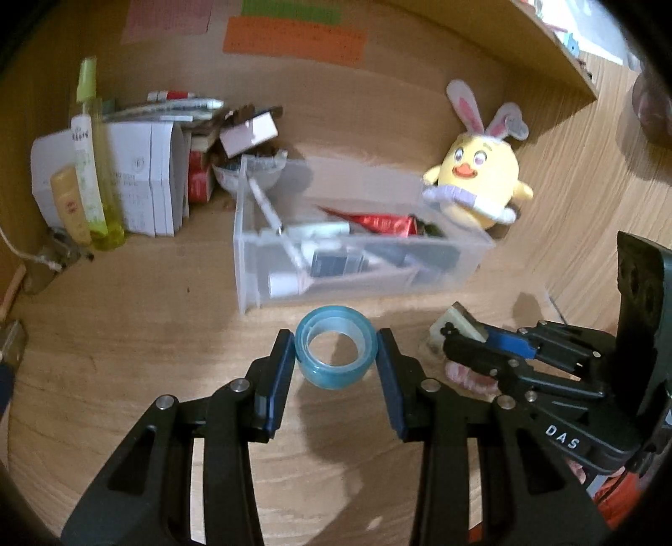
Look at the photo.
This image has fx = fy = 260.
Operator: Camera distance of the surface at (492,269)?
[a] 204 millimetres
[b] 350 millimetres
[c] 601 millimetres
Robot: b
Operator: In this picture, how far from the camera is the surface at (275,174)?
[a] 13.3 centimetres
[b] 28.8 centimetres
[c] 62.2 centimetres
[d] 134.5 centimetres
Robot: b
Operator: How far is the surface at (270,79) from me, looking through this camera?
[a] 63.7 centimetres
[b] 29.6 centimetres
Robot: b
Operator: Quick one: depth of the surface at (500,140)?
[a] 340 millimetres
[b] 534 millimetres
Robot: a
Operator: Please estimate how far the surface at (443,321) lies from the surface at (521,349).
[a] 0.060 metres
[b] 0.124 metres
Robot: a
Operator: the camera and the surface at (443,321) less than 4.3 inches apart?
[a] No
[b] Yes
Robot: a
